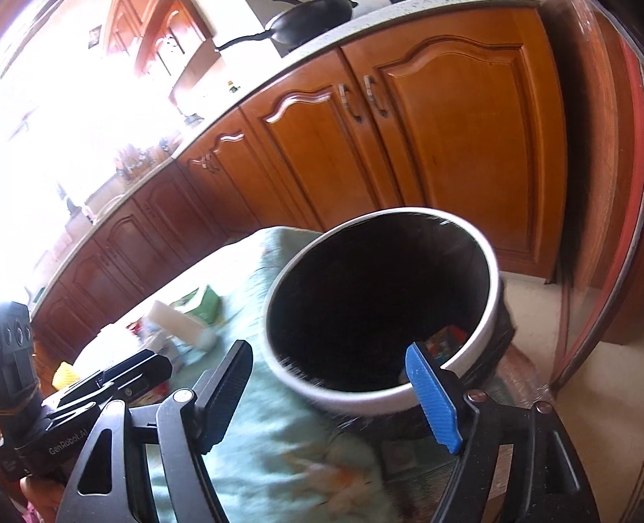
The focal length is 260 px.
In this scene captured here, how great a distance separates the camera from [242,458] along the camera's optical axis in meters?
0.140

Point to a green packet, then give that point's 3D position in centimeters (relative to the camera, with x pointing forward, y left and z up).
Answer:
(202, 303), at (28.9, 14.6, -4.9)

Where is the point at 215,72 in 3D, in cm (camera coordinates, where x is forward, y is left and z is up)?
(128.4, 71.2, 127.4)

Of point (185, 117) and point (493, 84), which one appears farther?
point (185, 117)

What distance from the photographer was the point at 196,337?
0.789ft

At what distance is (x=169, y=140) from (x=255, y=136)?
46.01 inches

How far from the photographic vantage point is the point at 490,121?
386 millimetres

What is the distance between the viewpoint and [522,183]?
42.8 cm

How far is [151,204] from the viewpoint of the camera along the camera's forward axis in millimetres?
1230

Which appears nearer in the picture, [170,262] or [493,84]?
[493,84]

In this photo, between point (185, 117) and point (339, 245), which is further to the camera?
point (185, 117)

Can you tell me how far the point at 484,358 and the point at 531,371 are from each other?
30.8 cm

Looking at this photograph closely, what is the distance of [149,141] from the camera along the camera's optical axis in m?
1.371

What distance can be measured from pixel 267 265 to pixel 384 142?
1.464 ft

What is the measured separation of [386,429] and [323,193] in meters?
0.786

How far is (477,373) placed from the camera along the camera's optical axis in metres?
0.138

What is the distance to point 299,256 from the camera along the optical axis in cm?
27.0

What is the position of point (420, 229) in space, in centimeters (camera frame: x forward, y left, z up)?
(24.8, -9.9, 3.3)
